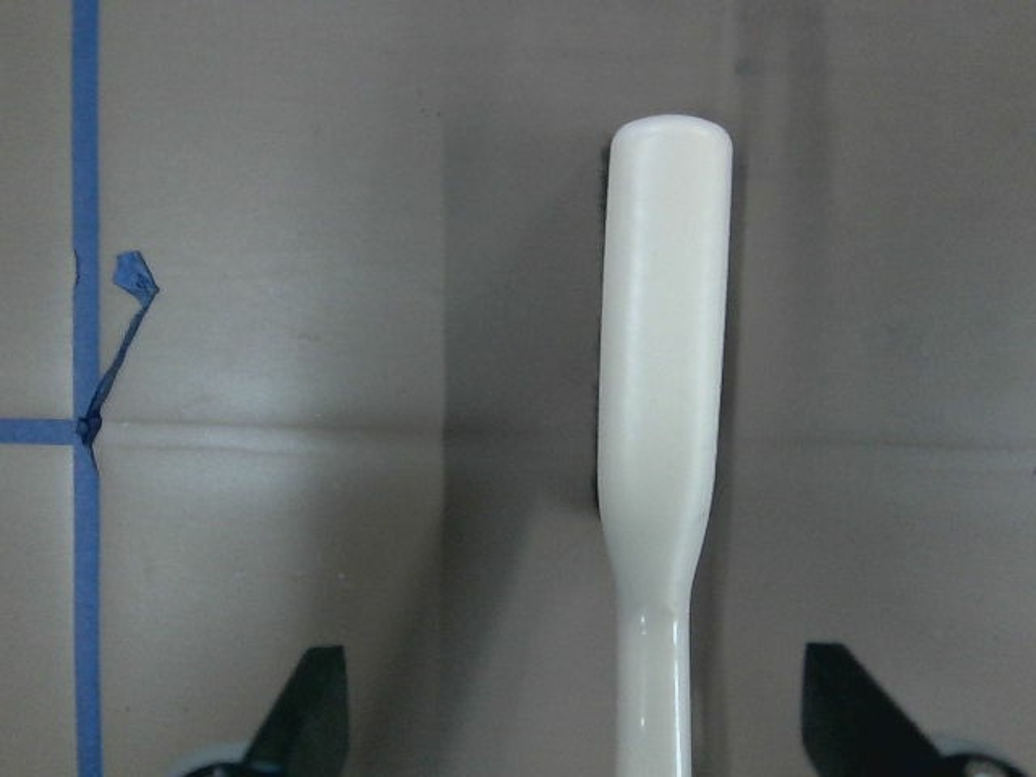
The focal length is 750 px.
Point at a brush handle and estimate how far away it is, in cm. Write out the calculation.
Pixel: (667, 225)
Endpoints: (600, 444), (715, 449)
Apparent span = √((715 − 600)² + (449 − 444)²) = 115 px
Physical span ≈ 3.7 cm
Depth = focal length × physical span ÷ apparent span = 750 × 3.7 ÷ 115 = 24.1 cm
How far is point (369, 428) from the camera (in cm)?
29.4
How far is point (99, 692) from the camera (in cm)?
30.2
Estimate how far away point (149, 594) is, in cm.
29.9
